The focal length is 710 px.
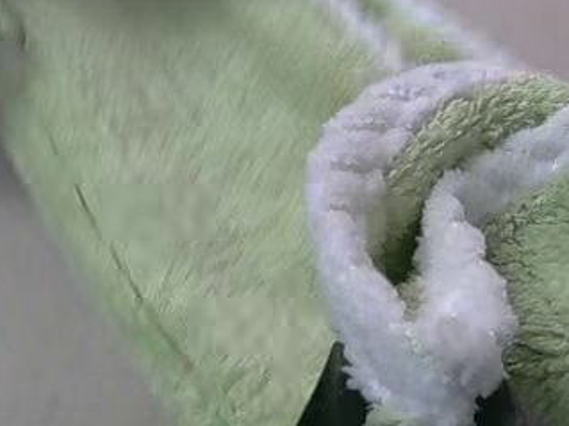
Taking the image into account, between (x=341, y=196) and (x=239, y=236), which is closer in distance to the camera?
(x=341, y=196)

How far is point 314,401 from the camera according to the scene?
0.069 metres

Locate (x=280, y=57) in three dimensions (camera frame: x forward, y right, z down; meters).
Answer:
(0.143, -0.001, -0.031)

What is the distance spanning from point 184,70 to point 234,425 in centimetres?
7.4

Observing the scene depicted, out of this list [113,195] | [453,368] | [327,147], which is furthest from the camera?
[113,195]

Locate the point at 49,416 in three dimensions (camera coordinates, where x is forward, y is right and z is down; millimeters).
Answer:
(149, -50, 43)

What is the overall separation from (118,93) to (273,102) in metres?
0.030

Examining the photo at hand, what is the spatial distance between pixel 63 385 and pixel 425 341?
4.16 inches

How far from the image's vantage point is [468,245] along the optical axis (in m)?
0.079

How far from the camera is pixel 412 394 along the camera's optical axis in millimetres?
66

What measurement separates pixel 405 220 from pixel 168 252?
0.157 ft

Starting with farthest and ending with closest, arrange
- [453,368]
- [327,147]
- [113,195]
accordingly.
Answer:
[113,195]
[327,147]
[453,368]

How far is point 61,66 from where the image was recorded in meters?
0.145

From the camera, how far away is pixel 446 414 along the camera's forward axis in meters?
0.065

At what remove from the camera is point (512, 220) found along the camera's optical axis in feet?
0.303

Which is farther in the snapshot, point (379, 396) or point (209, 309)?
point (209, 309)

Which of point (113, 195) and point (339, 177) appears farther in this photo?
point (113, 195)

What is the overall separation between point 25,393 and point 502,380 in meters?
0.117

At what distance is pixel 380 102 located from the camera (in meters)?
0.097

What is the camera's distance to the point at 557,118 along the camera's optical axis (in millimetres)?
92

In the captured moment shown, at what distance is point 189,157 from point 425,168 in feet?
0.172

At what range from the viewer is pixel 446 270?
0.076m

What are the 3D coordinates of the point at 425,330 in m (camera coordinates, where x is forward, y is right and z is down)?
(0.068, 0.014, 0.012)
